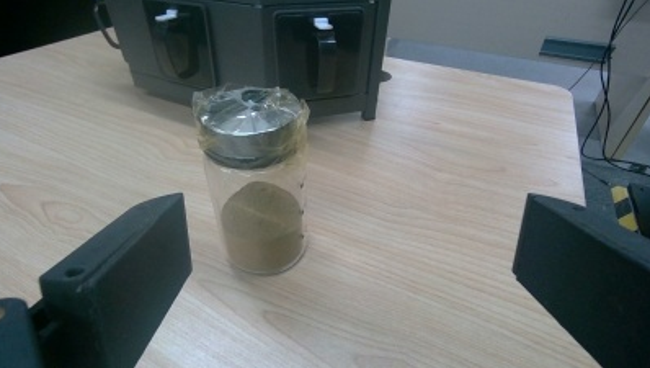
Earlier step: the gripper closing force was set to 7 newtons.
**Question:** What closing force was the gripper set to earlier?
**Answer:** The gripper closing force was set to 7 newtons.

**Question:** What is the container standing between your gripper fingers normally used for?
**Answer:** It is normally used for storing and shaking out a powder such as ground spice.

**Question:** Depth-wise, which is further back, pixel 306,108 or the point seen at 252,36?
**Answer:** the point seen at 252,36

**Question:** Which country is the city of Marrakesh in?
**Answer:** Marrakesh is in Morocco.

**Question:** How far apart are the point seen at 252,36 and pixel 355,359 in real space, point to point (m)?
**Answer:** about 0.296 meters

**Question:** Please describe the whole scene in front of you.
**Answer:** A clear jar of brownish powder with a tape-wrapped metallic lid stands on a light wood-grain table, between two dark gripper fingers. Behind it is a black appliance-like object with two front panels. Cables hang near the wall on the right, with a strip of yellow and black markings below.

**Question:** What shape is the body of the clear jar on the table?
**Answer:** Roughly cylindrical.

